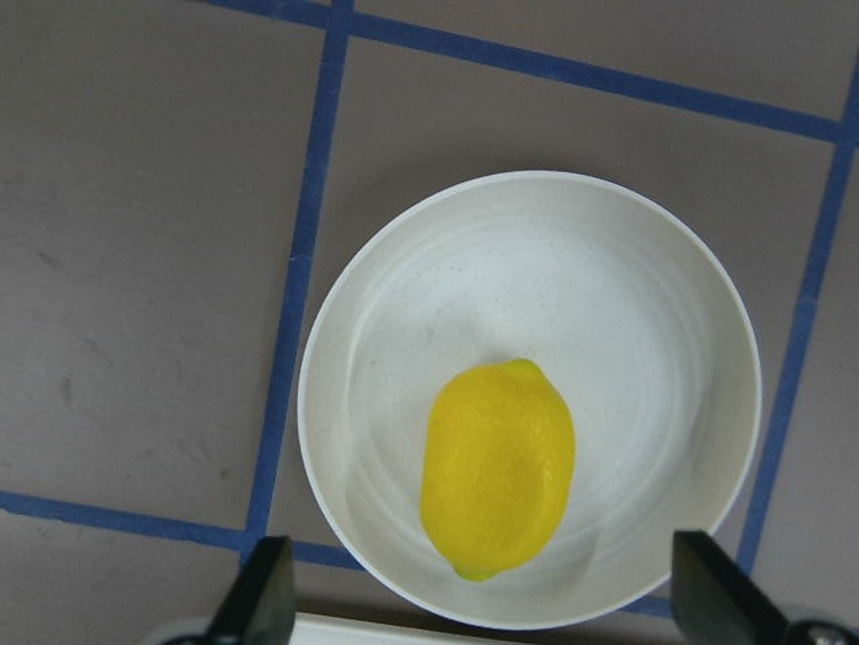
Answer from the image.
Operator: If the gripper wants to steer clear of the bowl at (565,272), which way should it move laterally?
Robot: Left.
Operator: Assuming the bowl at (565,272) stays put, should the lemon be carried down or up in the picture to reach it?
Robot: Up.
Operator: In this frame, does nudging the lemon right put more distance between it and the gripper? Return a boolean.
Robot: True
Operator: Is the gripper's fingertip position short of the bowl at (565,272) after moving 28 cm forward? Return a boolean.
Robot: False
